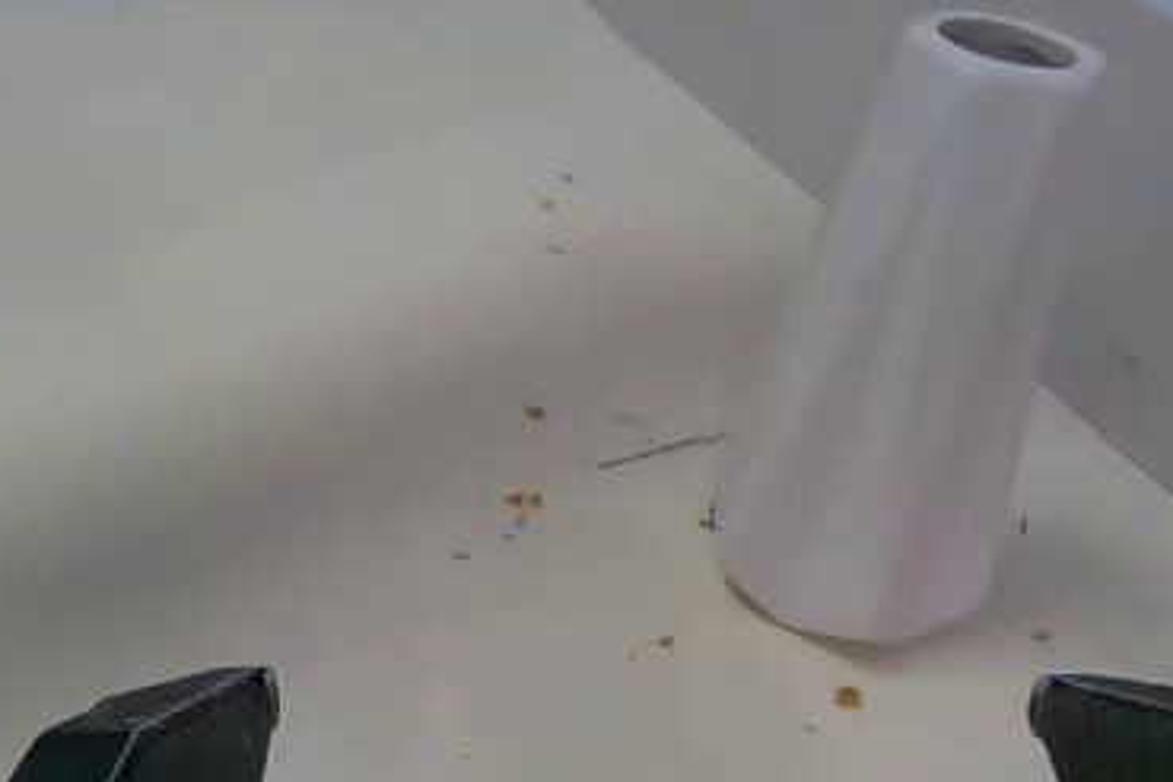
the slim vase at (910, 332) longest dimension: 14.9 centimeters.
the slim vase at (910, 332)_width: 5.8 centimeters.
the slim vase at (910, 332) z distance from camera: 27.9 centimeters.
